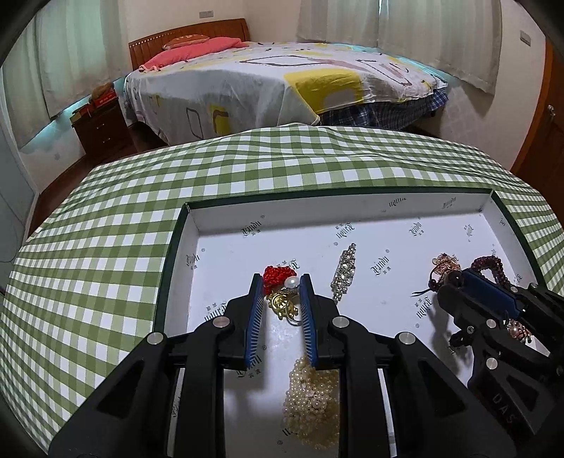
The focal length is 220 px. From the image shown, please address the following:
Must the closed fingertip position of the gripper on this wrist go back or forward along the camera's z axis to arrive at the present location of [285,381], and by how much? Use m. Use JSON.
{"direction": "back", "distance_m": 0.025}

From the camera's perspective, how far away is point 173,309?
11.8 centimetres

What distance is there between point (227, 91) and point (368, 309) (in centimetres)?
48.4

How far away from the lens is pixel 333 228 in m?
0.18

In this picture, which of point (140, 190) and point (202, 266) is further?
point (140, 190)

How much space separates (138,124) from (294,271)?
7.370 feet

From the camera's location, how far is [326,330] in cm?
7.6

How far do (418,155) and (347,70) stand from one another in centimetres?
26.1

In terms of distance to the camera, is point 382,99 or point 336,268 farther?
point 382,99

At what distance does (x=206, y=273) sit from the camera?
15.5 cm

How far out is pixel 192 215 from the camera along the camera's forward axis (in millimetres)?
163

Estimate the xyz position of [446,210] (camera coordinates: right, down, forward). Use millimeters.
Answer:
(174, -18, 182)

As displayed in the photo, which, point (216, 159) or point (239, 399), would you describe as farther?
point (216, 159)

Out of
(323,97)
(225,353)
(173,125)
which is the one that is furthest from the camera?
(173,125)

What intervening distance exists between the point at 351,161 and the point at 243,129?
311mm

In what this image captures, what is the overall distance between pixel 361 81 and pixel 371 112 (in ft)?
0.32

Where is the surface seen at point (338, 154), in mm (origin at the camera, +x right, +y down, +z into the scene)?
(72, -94, 262)

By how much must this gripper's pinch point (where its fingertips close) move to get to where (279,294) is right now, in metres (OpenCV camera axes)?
(-0.002, 0.010, 0.009)

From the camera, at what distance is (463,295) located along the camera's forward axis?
0.300 ft

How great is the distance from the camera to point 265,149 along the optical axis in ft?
0.90

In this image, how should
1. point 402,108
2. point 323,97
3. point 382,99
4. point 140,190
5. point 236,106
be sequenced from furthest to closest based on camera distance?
point 402,108 > point 382,99 > point 236,106 > point 323,97 > point 140,190

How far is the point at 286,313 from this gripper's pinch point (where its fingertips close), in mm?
21

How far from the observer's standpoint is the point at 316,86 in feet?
1.10

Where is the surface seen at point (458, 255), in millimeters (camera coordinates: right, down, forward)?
(165, 27, 153)

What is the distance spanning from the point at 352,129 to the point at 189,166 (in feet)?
0.89

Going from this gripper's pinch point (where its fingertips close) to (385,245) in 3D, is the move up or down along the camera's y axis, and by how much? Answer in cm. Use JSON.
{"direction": "up", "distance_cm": 2.0}

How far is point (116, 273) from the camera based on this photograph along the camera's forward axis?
0.15 meters
